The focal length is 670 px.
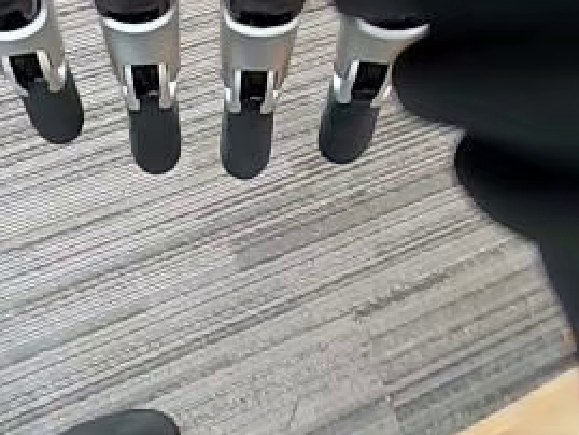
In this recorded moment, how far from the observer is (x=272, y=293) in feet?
2.09

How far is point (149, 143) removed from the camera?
0.19 meters

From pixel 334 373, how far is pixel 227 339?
0.371ft

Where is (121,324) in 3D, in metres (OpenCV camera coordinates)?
(-0.149, 0.095, 0.576)

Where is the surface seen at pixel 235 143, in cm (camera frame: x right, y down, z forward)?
(-1.6, -2.1, 19.0)

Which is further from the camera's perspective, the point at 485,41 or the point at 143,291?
the point at 143,291

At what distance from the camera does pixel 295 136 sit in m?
0.68

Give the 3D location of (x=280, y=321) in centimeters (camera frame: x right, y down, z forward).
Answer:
(-1.0, 10.0, 63.4)

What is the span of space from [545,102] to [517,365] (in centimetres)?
72.7

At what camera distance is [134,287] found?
586 millimetres

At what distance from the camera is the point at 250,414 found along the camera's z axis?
60.5 cm

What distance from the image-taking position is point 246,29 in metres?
0.14

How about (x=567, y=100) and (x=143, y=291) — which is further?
(x=143, y=291)

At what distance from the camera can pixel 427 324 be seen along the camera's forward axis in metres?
0.70

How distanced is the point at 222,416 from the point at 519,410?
0.26 metres

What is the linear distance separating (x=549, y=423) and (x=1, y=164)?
50.6 centimetres

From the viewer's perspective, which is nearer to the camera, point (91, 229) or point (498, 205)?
point (498, 205)

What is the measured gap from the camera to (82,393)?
0.55 metres

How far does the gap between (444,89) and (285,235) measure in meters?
0.59

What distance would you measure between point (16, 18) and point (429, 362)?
0.63 metres

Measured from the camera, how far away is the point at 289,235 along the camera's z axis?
65.5 centimetres
